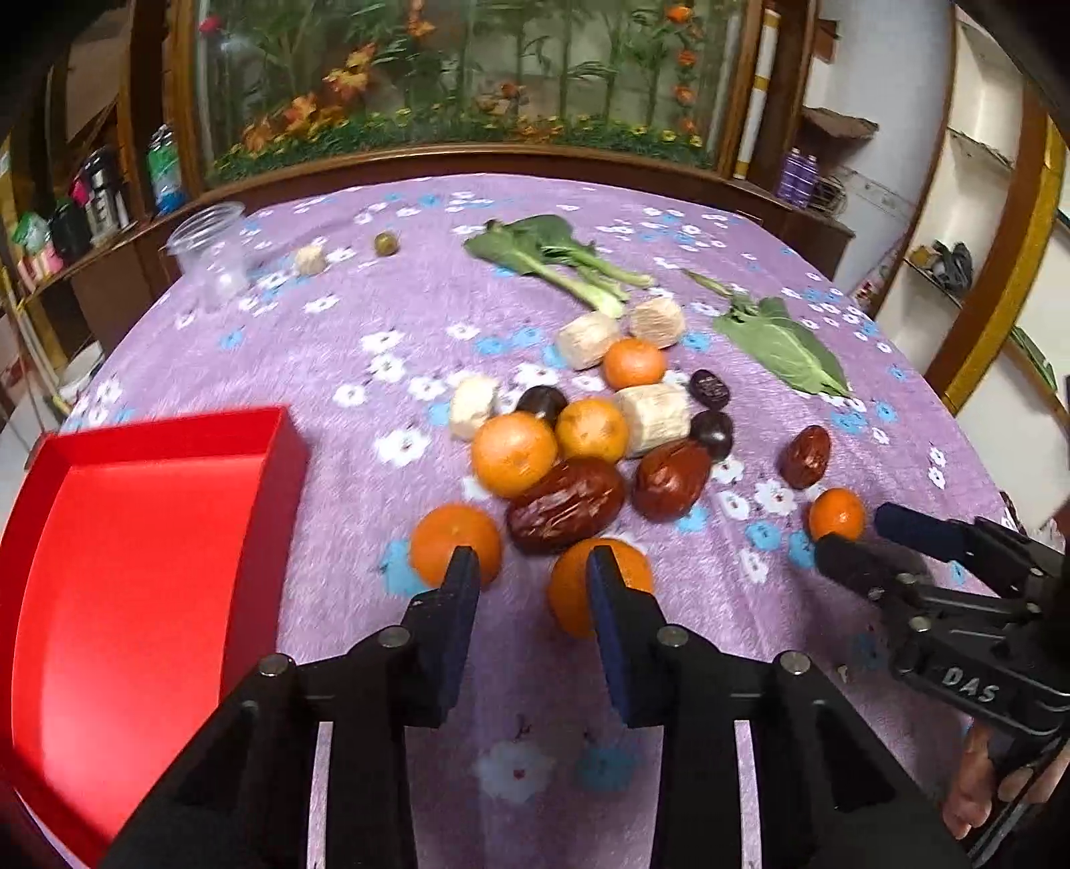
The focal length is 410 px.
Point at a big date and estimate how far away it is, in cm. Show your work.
Position in the image: (577, 499)
Edge pixels: (513, 541), (618, 472)
Apparent span = sqrt((618 - 513)^2 + (541 - 472)^2) = 126 px
True span ≈ 4.9 cm
Distance = focal length * true span / apparent span = 410 * 4.9 / 126 = 15.9 cm
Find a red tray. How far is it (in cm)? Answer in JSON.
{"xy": [202, 505], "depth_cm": 15.4}
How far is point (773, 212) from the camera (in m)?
1.087
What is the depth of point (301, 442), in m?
0.173
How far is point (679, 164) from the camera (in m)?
1.076
